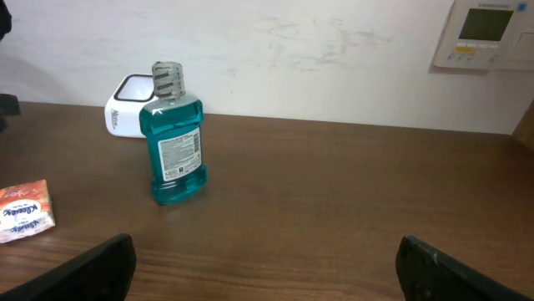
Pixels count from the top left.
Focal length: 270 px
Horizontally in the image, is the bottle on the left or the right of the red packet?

right

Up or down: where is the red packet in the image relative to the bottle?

down

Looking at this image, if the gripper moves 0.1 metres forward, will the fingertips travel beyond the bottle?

no

